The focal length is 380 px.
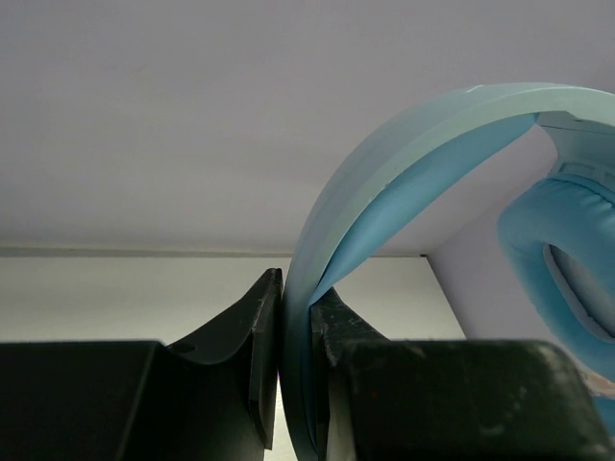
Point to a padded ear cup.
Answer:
(553, 259)

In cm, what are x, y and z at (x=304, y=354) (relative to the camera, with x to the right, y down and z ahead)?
(-0.2, 3.6, 11.2)

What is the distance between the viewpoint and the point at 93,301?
59.7 centimetres

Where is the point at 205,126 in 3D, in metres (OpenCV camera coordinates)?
(-0.141, -0.147, 0.502)

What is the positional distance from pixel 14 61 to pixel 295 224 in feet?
1.645

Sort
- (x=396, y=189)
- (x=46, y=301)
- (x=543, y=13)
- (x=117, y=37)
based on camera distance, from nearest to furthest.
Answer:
(x=396, y=189) → (x=117, y=37) → (x=543, y=13) → (x=46, y=301)

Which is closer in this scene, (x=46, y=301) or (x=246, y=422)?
(x=246, y=422)

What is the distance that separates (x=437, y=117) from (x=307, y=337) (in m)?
0.073

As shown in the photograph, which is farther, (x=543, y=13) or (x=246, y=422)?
(x=543, y=13)

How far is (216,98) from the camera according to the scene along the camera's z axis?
0.471 meters

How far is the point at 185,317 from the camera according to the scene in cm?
65.6

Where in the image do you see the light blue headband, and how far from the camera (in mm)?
(384,163), 103 mm

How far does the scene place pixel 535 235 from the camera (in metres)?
0.169

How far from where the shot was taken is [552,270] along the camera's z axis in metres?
0.178

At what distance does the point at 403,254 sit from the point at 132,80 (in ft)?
2.676

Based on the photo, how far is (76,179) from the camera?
51.5cm

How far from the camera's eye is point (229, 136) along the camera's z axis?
530mm

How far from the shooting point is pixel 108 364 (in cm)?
3.2

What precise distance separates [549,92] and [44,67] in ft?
1.498
